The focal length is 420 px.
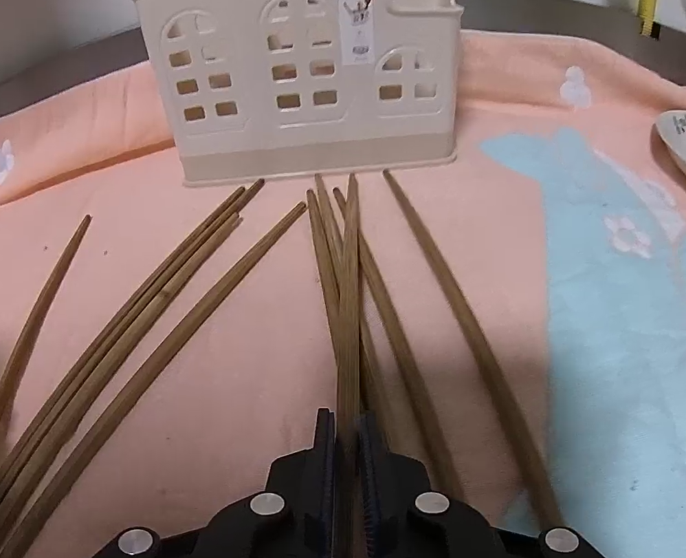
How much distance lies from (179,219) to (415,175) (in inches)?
5.96

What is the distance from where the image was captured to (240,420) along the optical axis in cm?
14.7

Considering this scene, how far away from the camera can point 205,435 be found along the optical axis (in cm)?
14.2

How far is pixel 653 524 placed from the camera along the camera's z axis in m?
0.10

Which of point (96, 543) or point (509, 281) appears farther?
point (509, 281)

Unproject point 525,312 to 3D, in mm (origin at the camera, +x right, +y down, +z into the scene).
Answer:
(81, 13, 175)

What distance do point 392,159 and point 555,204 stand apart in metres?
0.11

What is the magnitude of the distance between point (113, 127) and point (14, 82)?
13.5cm

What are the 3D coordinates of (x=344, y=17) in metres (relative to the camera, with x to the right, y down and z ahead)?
(0.001, -0.145, 0.202)

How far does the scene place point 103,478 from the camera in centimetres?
12.9

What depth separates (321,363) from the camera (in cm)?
16.4

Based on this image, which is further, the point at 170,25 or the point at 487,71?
the point at 487,71

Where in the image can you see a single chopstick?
(348, 289)

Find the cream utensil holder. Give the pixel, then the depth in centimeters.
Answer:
(301, 76), 22.7 centimeters

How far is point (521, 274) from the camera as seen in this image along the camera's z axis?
192mm

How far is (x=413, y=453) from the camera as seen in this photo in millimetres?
133

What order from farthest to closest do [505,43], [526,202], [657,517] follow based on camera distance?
[505,43]
[526,202]
[657,517]

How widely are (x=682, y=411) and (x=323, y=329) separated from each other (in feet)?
0.53

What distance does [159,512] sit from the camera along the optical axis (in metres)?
0.12
